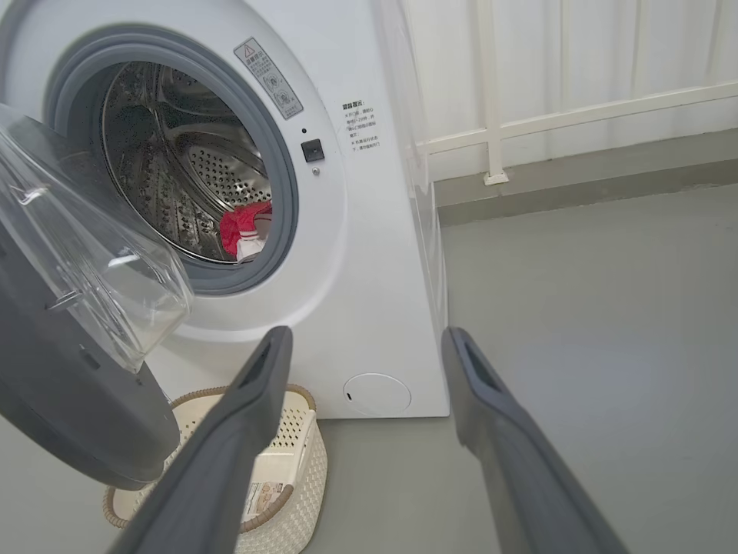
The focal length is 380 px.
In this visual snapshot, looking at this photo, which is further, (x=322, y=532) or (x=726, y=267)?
(x=726, y=267)

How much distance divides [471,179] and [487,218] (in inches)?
5.57

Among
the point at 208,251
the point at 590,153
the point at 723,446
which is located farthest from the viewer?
the point at 590,153

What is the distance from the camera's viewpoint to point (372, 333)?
1.659 ft

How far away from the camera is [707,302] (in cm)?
67.7

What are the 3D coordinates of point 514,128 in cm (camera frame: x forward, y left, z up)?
(104.5, -40.5, 41.4)

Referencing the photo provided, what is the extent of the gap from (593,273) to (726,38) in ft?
2.320

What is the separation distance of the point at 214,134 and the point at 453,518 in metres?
0.726

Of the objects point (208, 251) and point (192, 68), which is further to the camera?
point (208, 251)

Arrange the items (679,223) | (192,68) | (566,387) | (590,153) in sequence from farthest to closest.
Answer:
(590,153) > (679,223) > (566,387) > (192,68)

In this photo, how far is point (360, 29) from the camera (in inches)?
12.51

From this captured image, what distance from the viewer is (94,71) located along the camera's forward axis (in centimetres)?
38.2

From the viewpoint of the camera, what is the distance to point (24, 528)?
597 millimetres

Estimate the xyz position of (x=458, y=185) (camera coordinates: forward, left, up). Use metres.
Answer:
(1.175, -0.279, 0.284)

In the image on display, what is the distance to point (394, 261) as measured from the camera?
0.439 metres

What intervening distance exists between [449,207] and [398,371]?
68.7 centimetres

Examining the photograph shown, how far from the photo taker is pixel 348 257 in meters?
0.444

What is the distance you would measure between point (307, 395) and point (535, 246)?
28.16 inches

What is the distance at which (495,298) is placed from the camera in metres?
0.830

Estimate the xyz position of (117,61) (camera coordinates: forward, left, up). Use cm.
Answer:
(37.3, 26.6, 22.9)

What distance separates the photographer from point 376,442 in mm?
596

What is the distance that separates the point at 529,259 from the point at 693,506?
58.6cm
